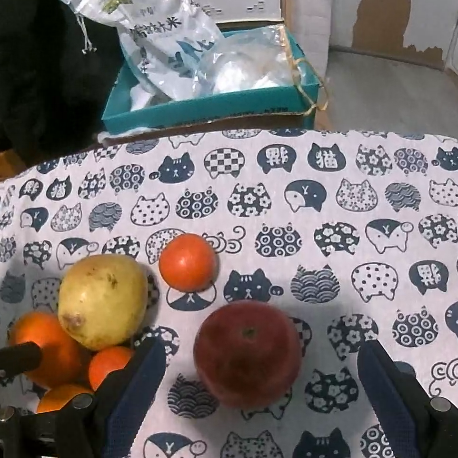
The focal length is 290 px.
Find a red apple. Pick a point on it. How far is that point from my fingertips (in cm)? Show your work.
Where the fingertips would meet: at (262, 348), depth ≈ 12.9 cm
Red apple: at (248, 352), depth ≈ 15.9 cm
Ahead = object depth - fingertip depth = 15.9 - 12.9 = 3.0 cm
Right of the fingertips ≈ -0.8 cm
Down from the fingertips ≈ 1.1 cm
Distance = √(ahead² + right² + down²) = √(3.0² + (-0.8)² + 1.1²) = 3.3 cm
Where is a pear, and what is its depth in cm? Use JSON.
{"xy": [102, 300], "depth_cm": 17.6}
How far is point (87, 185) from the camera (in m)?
0.283
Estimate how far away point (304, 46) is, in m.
0.817
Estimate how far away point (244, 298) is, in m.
0.237
